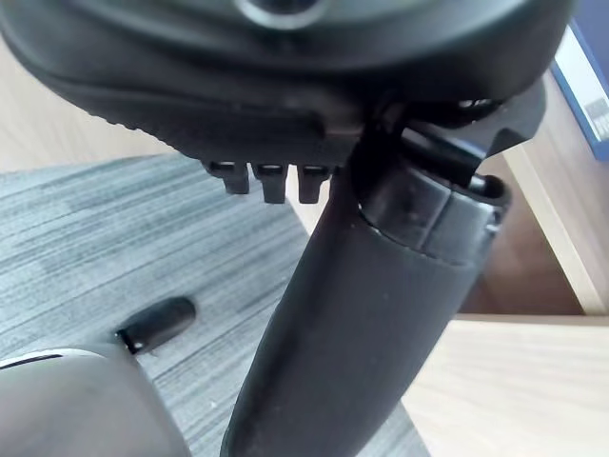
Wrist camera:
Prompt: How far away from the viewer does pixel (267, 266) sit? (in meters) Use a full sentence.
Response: Seen from the camera, pixel (267, 266) lies at a depth of 0.608m.

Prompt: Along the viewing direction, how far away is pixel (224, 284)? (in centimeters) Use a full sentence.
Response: Pixel (224, 284) sits 56.7cm from the camera.

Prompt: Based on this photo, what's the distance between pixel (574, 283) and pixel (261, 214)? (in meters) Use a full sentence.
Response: A straight line from pixel (574, 283) to pixel (261, 214) would be 0.519m long.

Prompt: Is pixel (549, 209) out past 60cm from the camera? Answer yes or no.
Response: no

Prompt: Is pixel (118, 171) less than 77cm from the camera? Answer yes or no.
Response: yes

